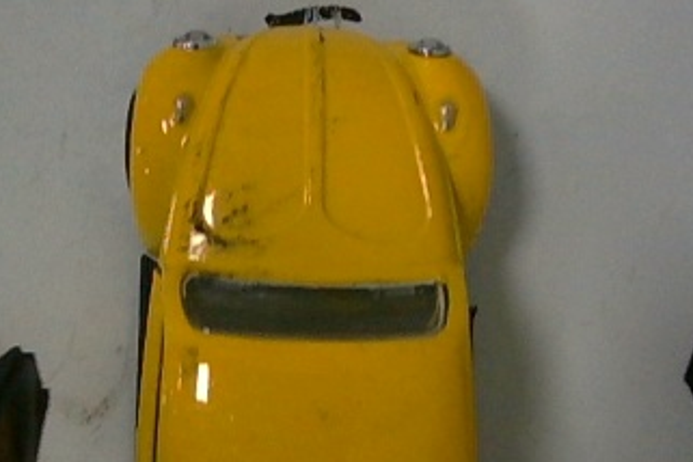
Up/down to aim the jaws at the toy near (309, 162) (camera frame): Up
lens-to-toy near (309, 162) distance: 10.3 centimetres
